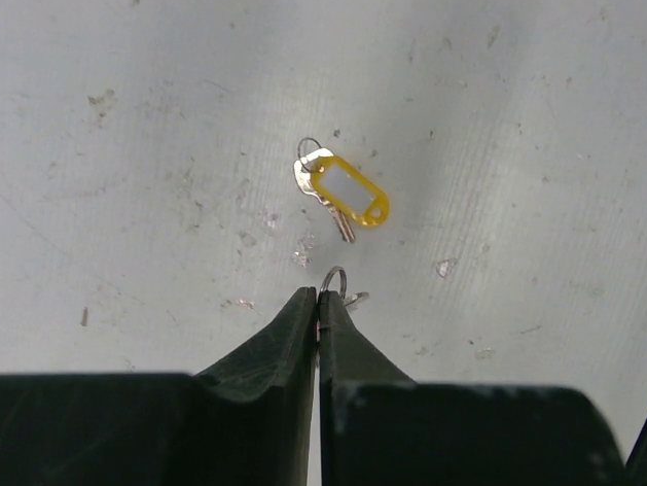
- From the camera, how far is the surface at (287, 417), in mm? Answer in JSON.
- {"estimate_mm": 77}
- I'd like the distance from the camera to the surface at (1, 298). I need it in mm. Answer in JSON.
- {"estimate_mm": 271}
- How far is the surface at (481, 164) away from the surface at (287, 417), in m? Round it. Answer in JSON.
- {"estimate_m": 0.20}
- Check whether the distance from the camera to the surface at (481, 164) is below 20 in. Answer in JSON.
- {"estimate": true}
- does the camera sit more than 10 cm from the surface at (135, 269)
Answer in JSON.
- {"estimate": true}
